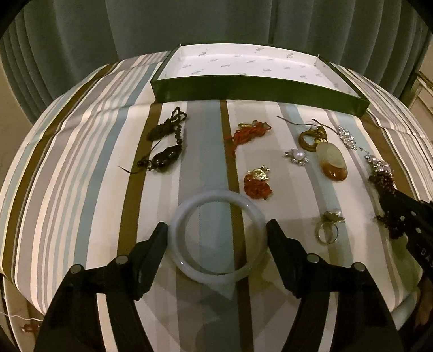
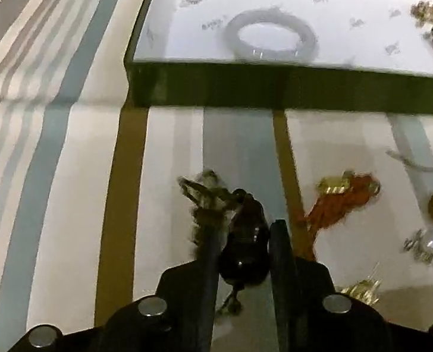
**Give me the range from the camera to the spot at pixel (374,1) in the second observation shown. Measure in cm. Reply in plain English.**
Depth: 31.4 cm.

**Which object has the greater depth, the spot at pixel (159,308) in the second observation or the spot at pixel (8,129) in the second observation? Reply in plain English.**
The farther one is the spot at pixel (8,129) in the second observation.

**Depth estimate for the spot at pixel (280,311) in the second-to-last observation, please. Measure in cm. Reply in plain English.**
Maybe 8.5 cm.

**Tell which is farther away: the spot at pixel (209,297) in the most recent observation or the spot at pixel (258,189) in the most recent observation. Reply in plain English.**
the spot at pixel (258,189) in the most recent observation

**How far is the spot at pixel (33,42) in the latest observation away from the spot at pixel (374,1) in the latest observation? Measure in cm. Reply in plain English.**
Somewhere around 32.5 cm.

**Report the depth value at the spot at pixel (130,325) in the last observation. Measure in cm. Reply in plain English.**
7.2 cm, roughly.

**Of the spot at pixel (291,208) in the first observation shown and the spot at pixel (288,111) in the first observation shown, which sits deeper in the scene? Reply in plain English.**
The spot at pixel (288,111) in the first observation shown lies farther out.

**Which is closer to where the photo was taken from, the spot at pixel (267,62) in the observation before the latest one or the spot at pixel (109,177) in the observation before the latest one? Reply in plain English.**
It looks like the spot at pixel (109,177) in the observation before the latest one is nearer.

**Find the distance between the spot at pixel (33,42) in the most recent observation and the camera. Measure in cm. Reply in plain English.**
I'd say 26.2 cm.

